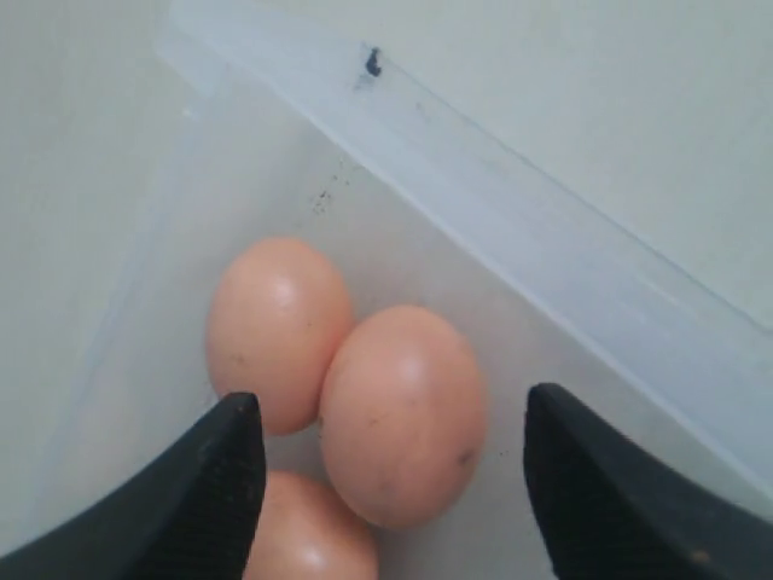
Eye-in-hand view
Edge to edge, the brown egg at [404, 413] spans 1.6 inches.
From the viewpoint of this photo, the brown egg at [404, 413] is 5.1 inches away.
